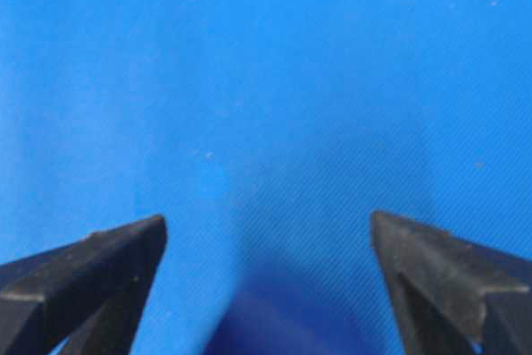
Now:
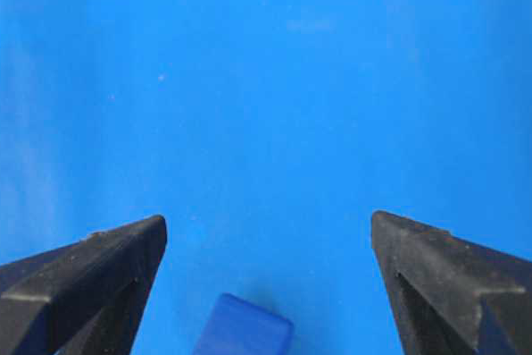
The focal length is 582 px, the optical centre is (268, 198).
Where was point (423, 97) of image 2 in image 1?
out of view
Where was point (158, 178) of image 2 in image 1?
[158, 94]
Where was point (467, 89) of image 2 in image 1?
out of view
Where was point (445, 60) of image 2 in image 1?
out of view
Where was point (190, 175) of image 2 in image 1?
[209, 91]
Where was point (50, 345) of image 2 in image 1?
on the gripper
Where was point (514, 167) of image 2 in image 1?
out of view
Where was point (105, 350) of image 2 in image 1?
on the gripper
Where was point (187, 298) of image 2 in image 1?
[195, 294]
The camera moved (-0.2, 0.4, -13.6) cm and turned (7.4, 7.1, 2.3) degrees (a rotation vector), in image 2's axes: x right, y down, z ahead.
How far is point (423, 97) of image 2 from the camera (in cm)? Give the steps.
Match in image 1: out of view, so can't triangulate
Depth by eye ≈ 35.7 cm
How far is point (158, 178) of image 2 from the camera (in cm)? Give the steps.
Match in image 1: (158, 94)
Lens distortion: small
Without the rotation = (158, 94) rotated by (-7.4, -7.1, -2.3) degrees = (81, 174)
Parallax in x = 81 − 158 = -77 px
Pixels from centre = 81 − 268 = -187 px
Depth = (focal length × move right − pixels from centre × move ahead) / parallax = (582 × (-0.2) − (-187) × (-13.6)) / (-77) = (-116.4 − 2543.2) / (-77) = -2659.6 / (-77) = 34.5 cm
